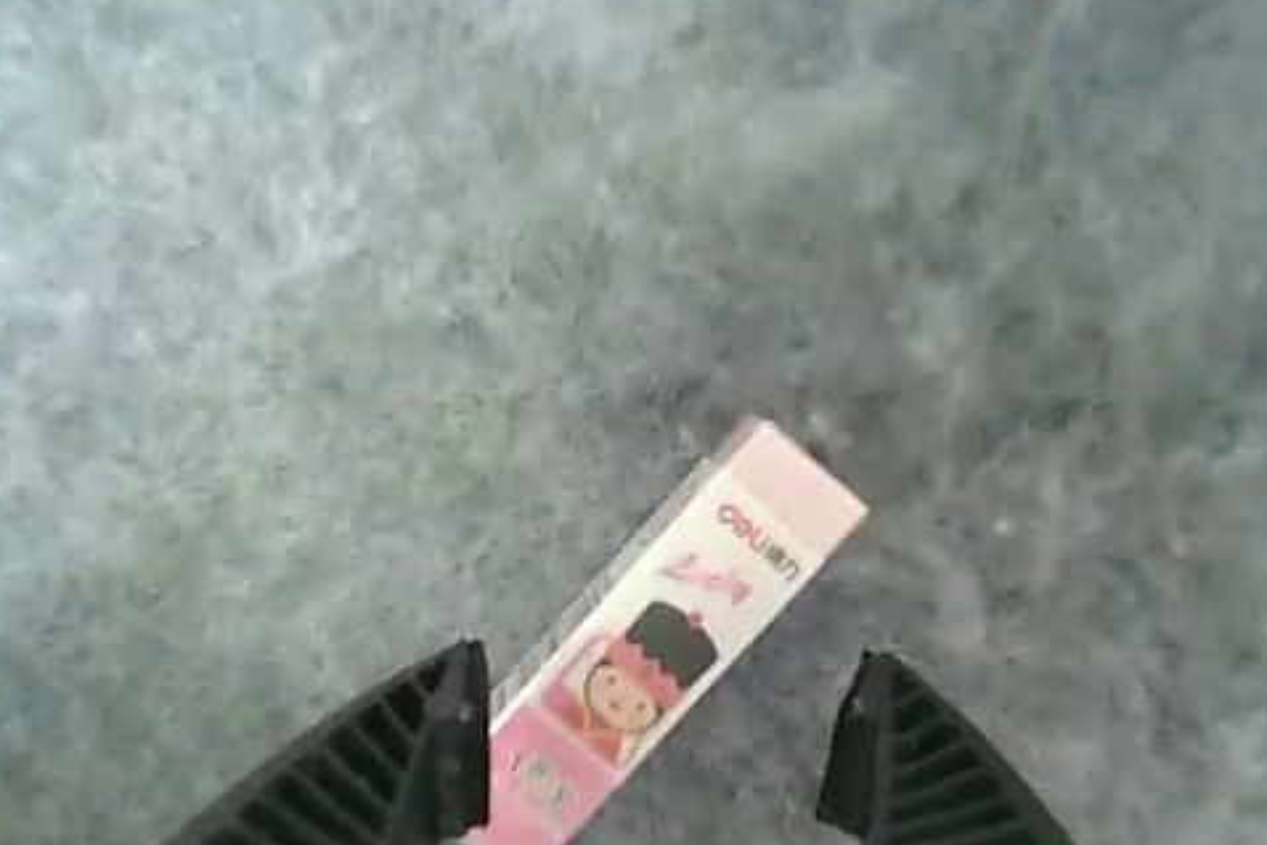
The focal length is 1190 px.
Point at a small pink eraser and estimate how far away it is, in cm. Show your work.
Pixel: (698, 586)
Endpoints: (461, 844), (812, 458)
Size in pixels = sqrt((812 - 461)^2 + (844 - 458)^2) = 522 px
Physical size: about 5.8 cm
Depth = focal length * physical size / size in pixels = 1190 * 5.8 / 522 = 13.2 cm
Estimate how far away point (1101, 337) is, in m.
0.139
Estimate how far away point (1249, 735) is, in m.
0.147
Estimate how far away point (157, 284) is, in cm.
14.3
